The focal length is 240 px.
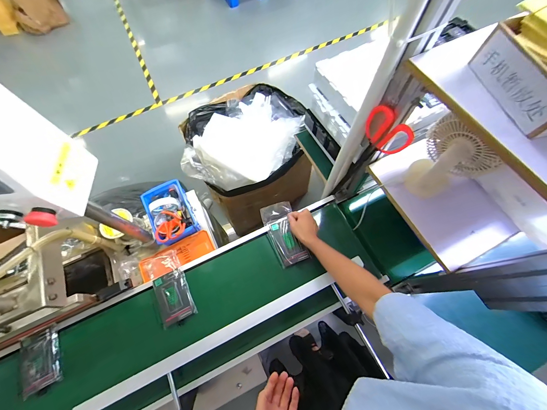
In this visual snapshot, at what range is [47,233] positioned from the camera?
551mm

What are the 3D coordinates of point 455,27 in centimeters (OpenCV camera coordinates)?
(58.4, -56.8, 75.3)

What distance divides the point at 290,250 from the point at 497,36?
22.34 inches

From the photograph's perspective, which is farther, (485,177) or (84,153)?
(485,177)

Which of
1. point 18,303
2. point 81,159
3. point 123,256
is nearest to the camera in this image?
point 81,159

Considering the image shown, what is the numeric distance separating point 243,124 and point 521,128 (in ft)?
3.359

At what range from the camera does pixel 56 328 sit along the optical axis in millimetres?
609

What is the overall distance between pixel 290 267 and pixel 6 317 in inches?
23.88

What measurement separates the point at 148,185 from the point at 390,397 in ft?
4.281

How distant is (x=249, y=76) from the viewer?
2.037m

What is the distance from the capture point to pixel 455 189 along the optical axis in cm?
54.9

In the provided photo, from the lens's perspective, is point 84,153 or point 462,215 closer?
point 84,153

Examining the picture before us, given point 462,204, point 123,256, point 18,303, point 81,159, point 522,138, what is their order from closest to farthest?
point 522,138 → point 81,159 → point 18,303 → point 462,204 → point 123,256

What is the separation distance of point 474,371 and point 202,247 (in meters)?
0.687

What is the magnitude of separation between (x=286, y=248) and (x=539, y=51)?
586 millimetres

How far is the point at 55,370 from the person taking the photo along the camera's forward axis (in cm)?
57.3

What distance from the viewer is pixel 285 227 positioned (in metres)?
0.702

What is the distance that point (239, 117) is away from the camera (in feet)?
3.843

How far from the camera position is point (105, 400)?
1.818 feet

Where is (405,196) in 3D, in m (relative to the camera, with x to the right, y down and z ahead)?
(0.347, -0.021, 0.617)

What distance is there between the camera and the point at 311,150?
0.909m

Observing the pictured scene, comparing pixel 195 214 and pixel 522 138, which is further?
pixel 195 214

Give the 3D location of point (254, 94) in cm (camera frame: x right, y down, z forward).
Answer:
(-9.7, -57.4, 122.6)
